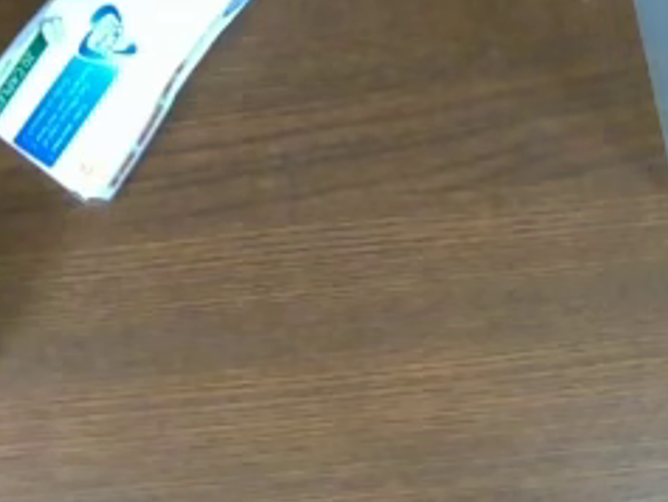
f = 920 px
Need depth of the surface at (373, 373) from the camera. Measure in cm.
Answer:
Around 30.3 centimeters
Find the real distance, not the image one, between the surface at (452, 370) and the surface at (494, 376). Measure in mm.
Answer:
Around 14 millimeters
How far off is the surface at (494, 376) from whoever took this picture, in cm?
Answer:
Around 30.4 centimeters
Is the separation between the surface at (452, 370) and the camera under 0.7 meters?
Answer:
Yes
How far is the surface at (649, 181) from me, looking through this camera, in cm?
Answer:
Around 30.5 centimeters
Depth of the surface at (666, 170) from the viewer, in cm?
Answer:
Around 30.5 centimeters
